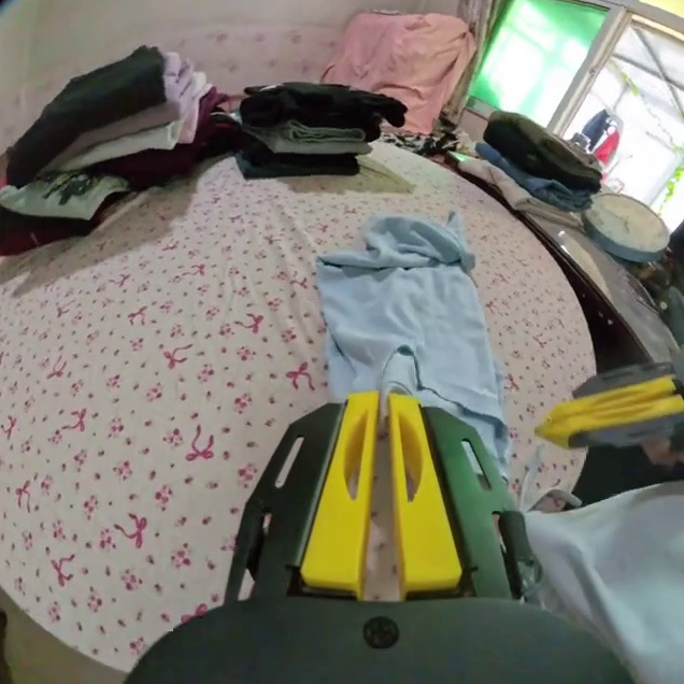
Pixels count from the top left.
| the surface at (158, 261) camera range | 16.1 in |
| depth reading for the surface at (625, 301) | 22.7 in |
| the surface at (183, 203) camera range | 20.8 in |
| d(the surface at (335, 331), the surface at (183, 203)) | 17.4 in |
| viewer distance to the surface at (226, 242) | 17.8 in |
